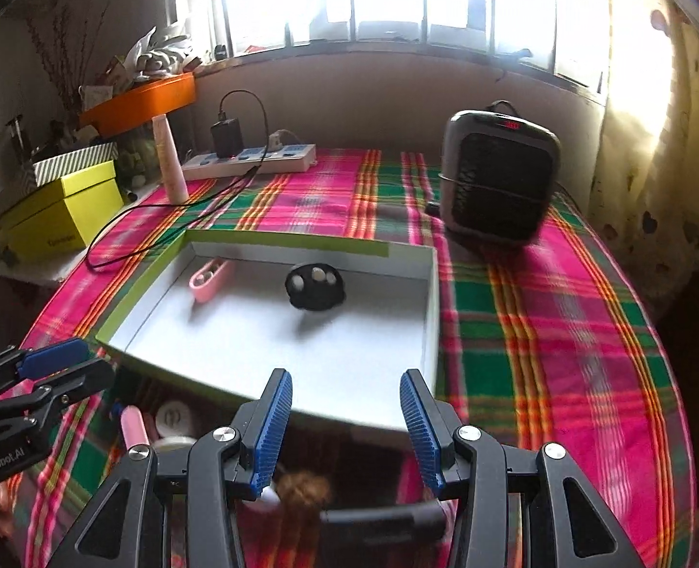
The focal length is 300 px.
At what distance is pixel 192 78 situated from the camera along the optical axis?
18.55 inches

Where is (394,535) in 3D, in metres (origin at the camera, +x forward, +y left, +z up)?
(0.099, -0.021, -0.114)

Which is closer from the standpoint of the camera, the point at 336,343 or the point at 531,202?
the point at 336,343

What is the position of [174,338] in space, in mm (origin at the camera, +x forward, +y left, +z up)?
(208, 141, -43)

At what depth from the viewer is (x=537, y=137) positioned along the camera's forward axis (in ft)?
0.679

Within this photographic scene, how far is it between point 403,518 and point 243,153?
1.783ft

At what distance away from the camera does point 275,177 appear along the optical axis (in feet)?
1.404

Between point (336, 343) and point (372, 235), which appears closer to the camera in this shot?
point (336, 343)

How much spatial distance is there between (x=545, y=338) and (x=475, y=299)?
0.228 feet

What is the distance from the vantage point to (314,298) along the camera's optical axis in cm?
21.6

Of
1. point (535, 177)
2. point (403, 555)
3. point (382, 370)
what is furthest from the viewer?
point (535, 177)

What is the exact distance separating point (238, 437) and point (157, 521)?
0.036 m

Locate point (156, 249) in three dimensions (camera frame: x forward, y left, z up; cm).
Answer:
(30.6, 23.2, 4.5)

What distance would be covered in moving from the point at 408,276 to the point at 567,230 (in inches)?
10.68

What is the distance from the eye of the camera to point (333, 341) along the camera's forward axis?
205 mm

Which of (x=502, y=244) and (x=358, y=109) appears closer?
(x=502, y=244)

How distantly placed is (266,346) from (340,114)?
1.698 feet

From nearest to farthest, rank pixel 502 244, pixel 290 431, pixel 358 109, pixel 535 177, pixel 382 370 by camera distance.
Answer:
pixel 290 431 < pixel 382 370 < pixel 535 177 < pixel 502 244 < pixel 358 109

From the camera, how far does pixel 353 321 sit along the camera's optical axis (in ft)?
0.715

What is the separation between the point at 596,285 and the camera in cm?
24.5

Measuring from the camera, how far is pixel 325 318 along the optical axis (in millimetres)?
221

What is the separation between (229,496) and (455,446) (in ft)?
0.208

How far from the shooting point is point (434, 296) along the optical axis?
190 mm
